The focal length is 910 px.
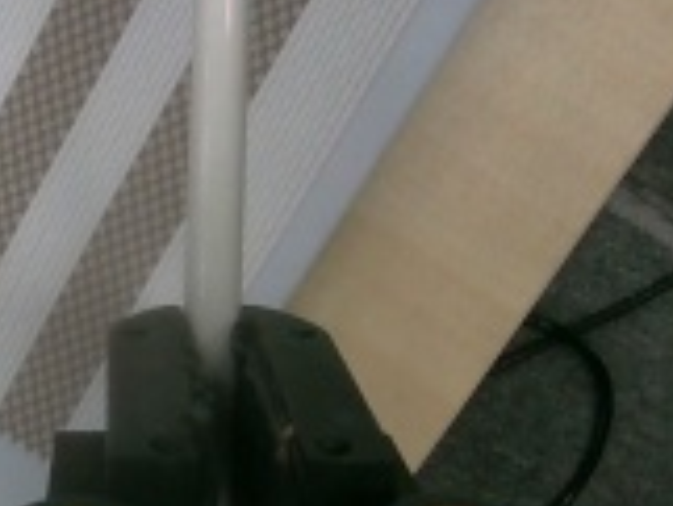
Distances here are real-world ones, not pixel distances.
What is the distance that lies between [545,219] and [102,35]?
0.275 feet

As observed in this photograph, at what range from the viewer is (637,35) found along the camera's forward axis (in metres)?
0.171

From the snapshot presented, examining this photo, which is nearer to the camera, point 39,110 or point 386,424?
point 39,110

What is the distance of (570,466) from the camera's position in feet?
2.848

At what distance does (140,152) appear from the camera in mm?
144

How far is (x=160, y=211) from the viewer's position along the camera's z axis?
145mm

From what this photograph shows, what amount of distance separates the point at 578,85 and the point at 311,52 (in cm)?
5.1

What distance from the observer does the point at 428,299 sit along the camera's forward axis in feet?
0.563

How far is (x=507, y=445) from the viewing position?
0.860m

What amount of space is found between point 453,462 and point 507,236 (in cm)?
71.4

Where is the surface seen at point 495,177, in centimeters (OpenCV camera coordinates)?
(2.7, -1.3, 17.1)

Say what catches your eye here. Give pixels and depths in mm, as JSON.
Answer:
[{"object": "striped mat", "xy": [35, 131], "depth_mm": 141}, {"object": "single white chopstick", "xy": [219, 64], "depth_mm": 91}]

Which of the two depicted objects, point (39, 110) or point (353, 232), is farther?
point (353, 232)

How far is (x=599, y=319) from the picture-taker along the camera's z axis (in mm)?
857

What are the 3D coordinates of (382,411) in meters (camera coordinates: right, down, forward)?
(0.008, 0.029, 0.172)

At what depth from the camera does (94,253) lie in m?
0.144

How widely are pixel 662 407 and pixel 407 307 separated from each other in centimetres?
76.1

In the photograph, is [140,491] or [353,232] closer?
[140,491]
